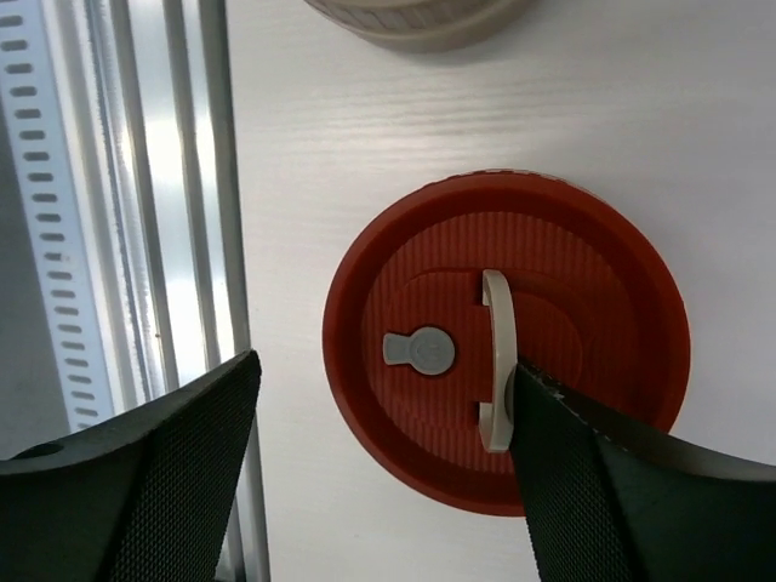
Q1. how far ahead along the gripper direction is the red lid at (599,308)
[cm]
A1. 1.4

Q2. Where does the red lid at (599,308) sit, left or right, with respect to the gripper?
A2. right

